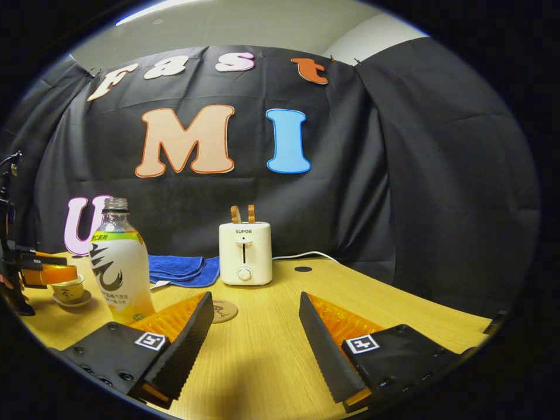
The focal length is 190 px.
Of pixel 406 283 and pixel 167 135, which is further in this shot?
pixel 406 283

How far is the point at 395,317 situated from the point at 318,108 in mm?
912

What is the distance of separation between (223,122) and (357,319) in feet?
2.523

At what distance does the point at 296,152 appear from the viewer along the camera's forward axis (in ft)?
2.364

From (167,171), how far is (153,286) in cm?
47.0

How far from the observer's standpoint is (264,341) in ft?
0.660

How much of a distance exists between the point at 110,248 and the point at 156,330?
0.298ft

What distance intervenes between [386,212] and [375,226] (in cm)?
9.8

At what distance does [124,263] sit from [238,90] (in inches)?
33.66

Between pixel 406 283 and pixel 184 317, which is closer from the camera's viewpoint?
pixel 184 317

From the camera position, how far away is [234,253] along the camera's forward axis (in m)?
0.423

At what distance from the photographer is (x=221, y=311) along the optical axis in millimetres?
281

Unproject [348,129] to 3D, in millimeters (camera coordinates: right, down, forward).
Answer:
(324, -418, 755)

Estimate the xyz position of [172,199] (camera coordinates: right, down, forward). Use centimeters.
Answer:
(-40.6, -4.7, 62.8)

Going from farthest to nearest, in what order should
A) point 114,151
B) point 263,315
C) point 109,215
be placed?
point 114,151 → point 263,315 → point 109,215

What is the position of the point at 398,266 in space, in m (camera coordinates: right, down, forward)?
(0.548, 0.285, 0.695)

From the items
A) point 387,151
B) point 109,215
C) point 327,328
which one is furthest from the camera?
point 387,151

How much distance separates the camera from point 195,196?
0.647m

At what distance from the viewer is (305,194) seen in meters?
0.719

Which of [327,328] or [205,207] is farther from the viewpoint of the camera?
[205,207]

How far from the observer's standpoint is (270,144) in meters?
0.699

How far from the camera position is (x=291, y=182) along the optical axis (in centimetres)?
72.5

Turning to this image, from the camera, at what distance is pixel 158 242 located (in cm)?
63.9
